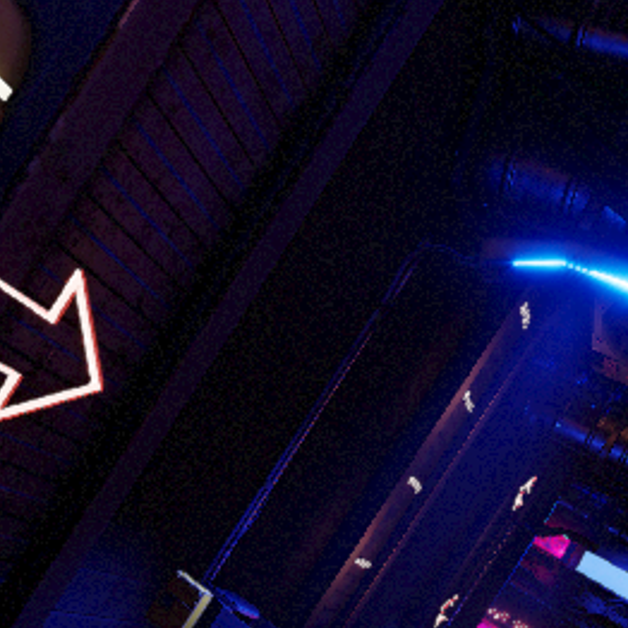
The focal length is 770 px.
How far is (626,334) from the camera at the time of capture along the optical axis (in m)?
13.5

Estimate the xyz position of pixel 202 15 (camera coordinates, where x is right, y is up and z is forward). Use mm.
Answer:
(-729, 1759, 5262)

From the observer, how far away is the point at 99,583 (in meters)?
6.97

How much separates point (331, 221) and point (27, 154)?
3.96 m

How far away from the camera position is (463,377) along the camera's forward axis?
40.2 feet

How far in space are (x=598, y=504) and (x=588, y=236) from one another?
30.3 metres

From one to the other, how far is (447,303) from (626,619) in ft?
97.9

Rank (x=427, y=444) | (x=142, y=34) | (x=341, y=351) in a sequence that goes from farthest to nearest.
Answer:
1. (x=427, y=444)
2. (x=341, y=351)
3. (x=142, y=34)

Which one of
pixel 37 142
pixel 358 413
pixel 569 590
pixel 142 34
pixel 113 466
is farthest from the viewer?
pixel 569 590

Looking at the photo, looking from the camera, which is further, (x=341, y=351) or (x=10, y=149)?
(x=341, y=351)

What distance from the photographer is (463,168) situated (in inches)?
366

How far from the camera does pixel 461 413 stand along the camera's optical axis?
13.7 metres

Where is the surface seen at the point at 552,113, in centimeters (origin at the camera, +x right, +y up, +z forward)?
(239, 190, 893)

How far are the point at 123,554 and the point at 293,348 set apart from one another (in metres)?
2.80

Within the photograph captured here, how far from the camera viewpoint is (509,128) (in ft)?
29.9

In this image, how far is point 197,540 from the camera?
324 inches

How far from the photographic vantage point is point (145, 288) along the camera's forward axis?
224 inches

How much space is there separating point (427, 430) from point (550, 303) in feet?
13.1

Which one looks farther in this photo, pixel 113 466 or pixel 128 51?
pixel 113 466

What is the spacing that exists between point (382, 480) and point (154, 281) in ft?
23.3

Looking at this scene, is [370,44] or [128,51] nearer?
[128,51]

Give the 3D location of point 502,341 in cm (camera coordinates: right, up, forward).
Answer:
(315, -62, 1377)

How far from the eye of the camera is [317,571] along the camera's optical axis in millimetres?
11528
